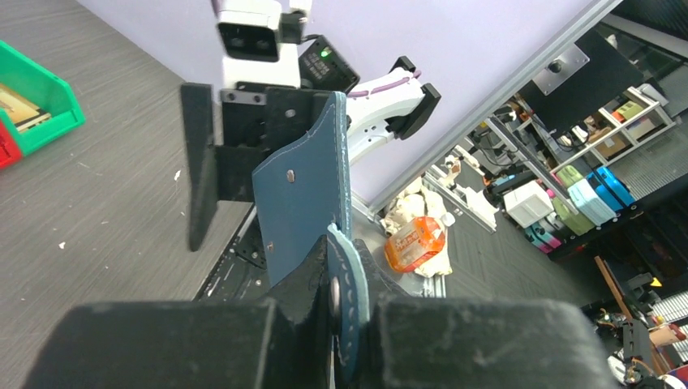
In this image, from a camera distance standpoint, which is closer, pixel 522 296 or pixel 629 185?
pixel 522 296

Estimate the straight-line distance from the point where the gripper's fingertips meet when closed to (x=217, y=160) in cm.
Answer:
17.7

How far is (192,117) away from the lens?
0.835 ft

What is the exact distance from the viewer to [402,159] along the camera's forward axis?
0.936 metres

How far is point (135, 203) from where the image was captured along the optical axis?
58.7 centimetres

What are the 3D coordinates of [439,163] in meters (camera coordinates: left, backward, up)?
(-0.408, -1.496, 0.143)

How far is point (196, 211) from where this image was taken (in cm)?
23.9

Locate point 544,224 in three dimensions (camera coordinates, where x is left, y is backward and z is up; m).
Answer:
(-2.528, -4.381, -0.354)

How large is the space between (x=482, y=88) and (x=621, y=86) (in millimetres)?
311

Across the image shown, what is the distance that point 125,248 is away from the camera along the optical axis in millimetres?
532

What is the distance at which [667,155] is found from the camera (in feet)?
13.373

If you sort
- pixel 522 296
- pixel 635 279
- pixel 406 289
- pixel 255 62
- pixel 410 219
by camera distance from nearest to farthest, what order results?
1. pixel 255 62
2. pixel 406 289
3. pixel 410 219
4. pixel 635 279
5. pixel 522 296

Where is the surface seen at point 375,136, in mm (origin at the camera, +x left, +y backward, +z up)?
(-55, -614, 105)

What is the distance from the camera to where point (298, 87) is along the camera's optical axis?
0.929ft

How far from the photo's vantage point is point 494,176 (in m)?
1.416

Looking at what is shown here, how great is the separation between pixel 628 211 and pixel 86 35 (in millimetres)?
5286

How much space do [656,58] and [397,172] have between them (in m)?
5.779

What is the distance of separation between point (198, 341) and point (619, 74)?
102.3 cm

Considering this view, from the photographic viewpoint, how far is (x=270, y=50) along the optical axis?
0.259 m

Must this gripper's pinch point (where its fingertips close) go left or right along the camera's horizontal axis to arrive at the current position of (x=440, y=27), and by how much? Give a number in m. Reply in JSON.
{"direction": "right", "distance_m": 0.208}

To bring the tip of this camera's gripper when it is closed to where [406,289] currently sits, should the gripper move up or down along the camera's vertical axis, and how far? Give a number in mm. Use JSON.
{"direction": "down", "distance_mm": 223}

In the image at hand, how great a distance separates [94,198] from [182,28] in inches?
18.98

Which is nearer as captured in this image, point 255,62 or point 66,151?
point 255,62

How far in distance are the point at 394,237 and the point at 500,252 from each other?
11.039 feet

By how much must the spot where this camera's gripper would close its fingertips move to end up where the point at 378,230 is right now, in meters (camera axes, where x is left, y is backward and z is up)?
(-0.100, -0.841, -0.078)

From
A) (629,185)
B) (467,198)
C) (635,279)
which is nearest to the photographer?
(467,198)

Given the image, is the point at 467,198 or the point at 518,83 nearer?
the point at 518,83
